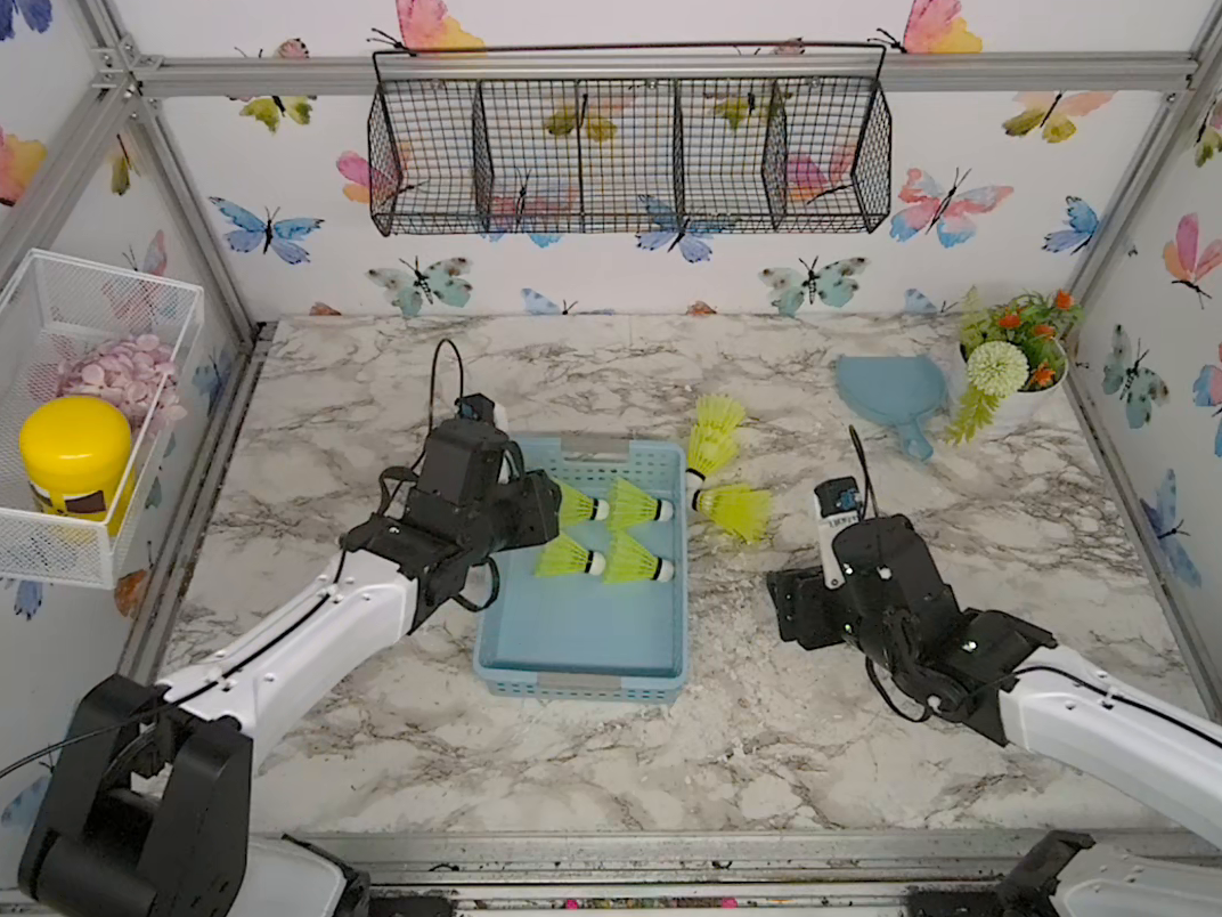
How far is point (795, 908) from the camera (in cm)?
77.8
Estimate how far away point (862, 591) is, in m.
0.66
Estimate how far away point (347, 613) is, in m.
0.55
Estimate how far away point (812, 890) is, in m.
0.79
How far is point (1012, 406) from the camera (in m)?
1.00
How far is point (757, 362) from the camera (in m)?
1.20
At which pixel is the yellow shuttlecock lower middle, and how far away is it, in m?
(626, 560), 0.958 m
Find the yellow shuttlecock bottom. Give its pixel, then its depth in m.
(628, 506), 1.005 m
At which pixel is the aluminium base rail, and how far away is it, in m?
(744, 915), 0.768 m
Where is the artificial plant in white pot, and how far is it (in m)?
(1012, 349), 0.989 m
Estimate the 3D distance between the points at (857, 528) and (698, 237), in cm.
58.1
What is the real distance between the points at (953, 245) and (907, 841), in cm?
75.0
